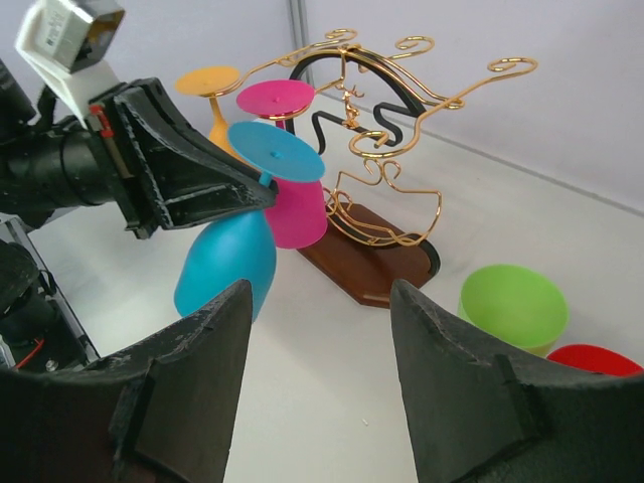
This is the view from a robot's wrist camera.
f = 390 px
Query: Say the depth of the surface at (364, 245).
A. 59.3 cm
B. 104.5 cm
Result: A
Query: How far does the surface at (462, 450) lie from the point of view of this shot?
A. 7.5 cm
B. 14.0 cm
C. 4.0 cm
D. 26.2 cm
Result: A
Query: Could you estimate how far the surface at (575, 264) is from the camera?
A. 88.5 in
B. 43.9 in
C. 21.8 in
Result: C
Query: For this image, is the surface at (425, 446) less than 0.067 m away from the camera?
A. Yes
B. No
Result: B
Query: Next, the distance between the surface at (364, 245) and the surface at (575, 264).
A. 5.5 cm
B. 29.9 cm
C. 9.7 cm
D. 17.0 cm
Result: B
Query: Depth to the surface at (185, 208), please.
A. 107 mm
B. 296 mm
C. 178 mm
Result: B
